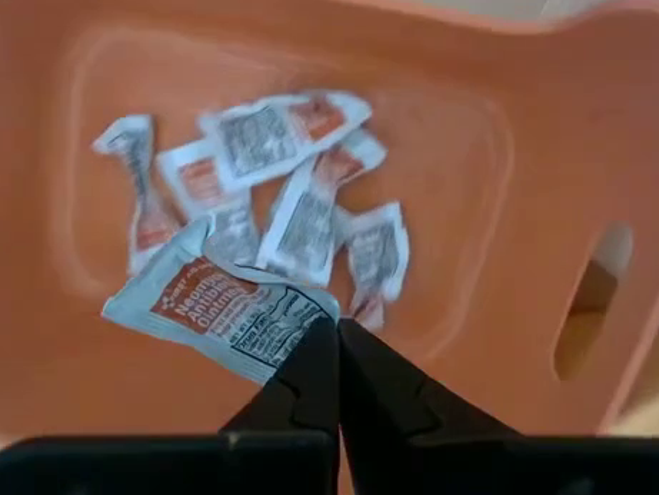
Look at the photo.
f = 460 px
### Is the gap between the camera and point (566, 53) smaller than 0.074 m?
No

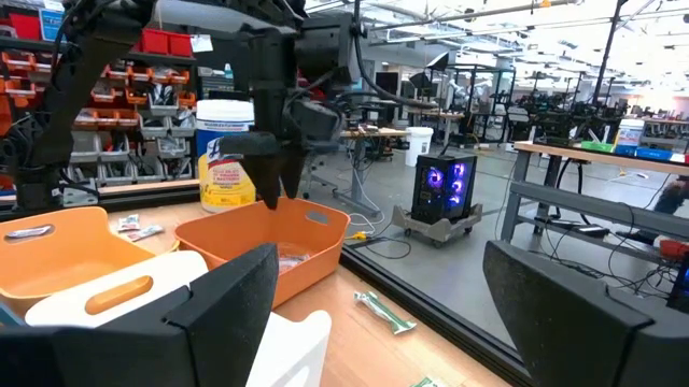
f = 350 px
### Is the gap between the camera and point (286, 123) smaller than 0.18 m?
No

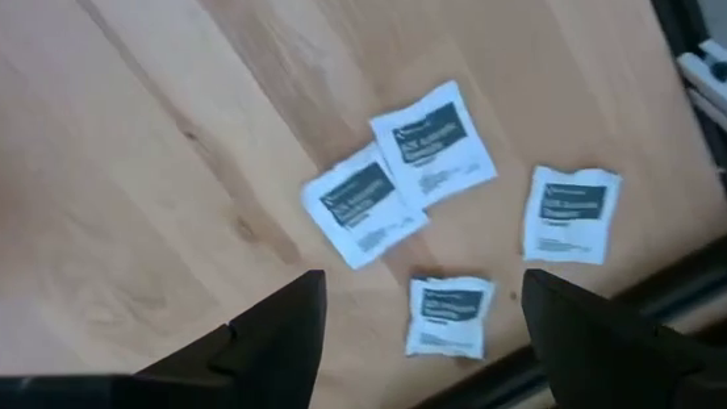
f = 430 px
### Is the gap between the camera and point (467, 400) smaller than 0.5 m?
Yes

